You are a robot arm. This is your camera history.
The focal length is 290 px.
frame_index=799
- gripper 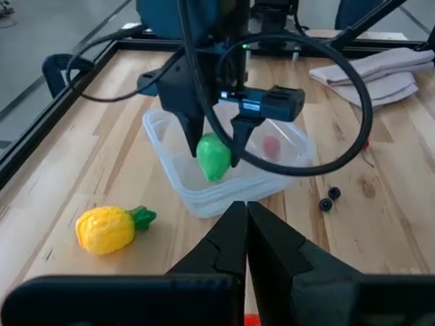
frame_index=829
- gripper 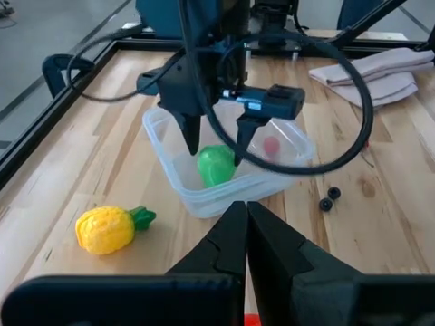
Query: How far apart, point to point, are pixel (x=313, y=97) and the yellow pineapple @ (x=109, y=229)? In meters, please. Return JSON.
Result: {"value_m": 0.422}
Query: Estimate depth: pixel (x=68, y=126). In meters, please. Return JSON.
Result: {"value_m": 0.480}
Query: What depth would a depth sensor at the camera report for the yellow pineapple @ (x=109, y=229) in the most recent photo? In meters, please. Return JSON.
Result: {"value_m": 0.292}
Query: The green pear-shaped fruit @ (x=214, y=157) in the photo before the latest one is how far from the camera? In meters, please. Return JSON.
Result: {"value_m": 0.319}
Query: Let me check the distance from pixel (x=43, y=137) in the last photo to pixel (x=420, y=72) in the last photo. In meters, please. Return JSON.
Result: {"value_m": 0.738}
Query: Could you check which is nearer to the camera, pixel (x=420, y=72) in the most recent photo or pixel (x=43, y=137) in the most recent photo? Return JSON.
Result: {"value": "pixel (x=43, y=137) in the most recent photo"}
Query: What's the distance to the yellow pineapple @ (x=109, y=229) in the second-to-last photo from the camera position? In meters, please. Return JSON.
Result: {"value_m": 0.292}
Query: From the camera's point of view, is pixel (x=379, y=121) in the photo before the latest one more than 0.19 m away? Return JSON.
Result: {"value": true}
